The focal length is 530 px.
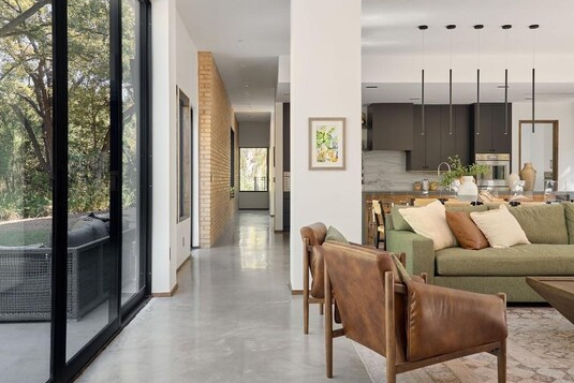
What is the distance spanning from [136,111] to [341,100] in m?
1.99

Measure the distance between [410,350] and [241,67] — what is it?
790 cm

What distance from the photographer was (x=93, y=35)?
11.5ft

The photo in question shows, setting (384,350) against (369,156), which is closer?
(384,350)

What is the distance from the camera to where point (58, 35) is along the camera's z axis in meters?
2.76

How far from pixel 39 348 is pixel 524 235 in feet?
14.6

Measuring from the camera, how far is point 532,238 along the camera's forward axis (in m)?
5.34

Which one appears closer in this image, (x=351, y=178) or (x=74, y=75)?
(x=74, y=75)

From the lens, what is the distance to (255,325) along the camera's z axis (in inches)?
163

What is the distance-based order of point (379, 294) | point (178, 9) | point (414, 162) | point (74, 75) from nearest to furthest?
point (379, 294)
point (74, 75)
point (178, 9)
point (414, 162)

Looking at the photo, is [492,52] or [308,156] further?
[492,52]

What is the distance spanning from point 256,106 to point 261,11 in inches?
335

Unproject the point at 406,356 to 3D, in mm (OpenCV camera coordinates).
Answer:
(576, 800, 2563)

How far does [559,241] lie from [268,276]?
3.12 meters

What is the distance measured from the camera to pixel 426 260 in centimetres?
473

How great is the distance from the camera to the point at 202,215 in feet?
28.5

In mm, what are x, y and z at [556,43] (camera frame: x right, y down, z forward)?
(4159, -2287, 8280)

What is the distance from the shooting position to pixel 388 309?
2.48 meters

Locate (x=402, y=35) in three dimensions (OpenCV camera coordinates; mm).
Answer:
(1703, -2288, 7832)

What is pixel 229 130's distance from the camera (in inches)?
498

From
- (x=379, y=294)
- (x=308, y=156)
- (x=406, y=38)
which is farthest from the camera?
(x=406, y=38)

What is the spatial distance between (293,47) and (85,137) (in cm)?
262

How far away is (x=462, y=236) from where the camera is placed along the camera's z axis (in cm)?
502
